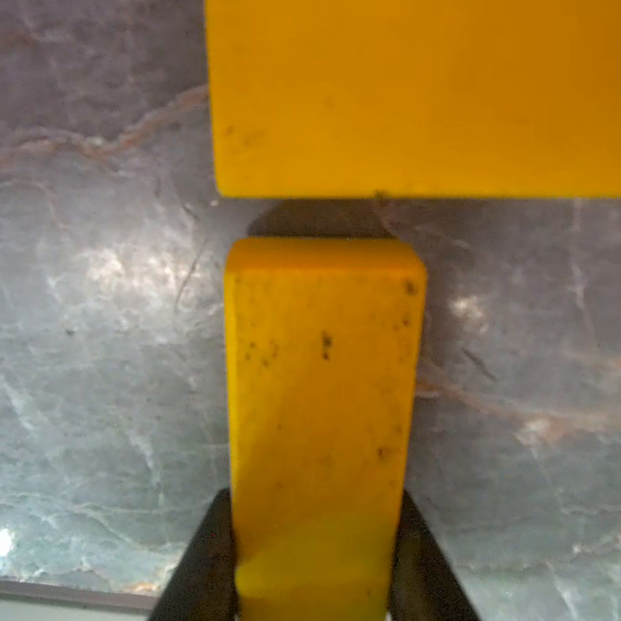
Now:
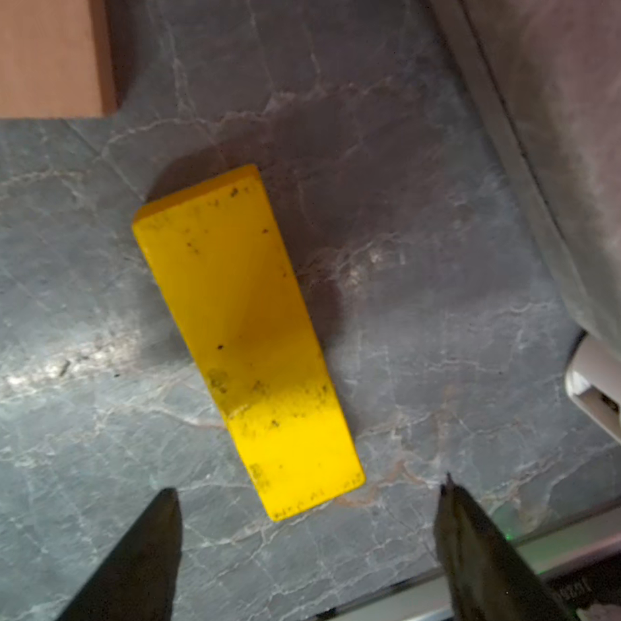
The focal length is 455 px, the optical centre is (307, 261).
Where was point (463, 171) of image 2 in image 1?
out of view
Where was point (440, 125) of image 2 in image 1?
out of view
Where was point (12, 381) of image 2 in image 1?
out of view
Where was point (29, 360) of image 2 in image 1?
out of view
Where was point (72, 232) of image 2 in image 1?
out of view
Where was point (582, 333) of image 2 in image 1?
out of view
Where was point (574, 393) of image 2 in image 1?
out of view
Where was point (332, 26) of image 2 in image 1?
out of view
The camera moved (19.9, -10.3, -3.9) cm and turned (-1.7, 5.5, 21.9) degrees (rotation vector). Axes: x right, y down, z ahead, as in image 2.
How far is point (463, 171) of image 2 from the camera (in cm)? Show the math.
In image 1: out of view, so can't triangulate
Depth by eye ≈ 12.4 cm
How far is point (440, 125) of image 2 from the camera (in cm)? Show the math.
In image 1: out of view, so can't triangulate
Depth by eye ≈ 11.9 cm
